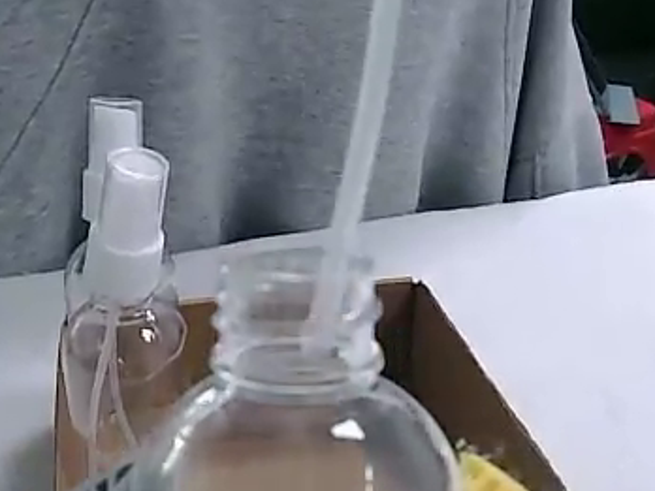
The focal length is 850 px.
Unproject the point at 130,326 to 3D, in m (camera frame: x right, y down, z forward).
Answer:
(-0.065, 0.027, 0.276)

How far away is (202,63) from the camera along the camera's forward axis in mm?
465

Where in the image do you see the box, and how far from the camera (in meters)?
[486, 412], 0.323 meters

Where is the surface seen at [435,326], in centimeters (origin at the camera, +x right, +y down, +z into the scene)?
(4.6, 3.5, 36.7)

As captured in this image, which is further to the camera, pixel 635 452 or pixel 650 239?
pixel 650 239

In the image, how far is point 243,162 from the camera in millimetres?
510

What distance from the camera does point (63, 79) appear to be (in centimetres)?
44.2

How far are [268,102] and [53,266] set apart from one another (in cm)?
15.9

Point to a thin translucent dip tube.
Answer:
[371, 72]

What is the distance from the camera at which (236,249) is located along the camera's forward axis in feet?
1.732

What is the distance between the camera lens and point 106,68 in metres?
0.447

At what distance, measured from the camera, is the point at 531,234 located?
563 millimetres

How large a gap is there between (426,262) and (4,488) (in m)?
0.282

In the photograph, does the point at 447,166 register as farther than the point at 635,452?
Yes

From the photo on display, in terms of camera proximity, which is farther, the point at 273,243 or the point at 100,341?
the point at 273,243

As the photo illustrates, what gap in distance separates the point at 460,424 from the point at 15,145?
0.906ft

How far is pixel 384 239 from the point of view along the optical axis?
0.547 metres

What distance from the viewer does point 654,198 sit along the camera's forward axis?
0.621m

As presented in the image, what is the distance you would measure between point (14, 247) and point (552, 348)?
11.90 inches
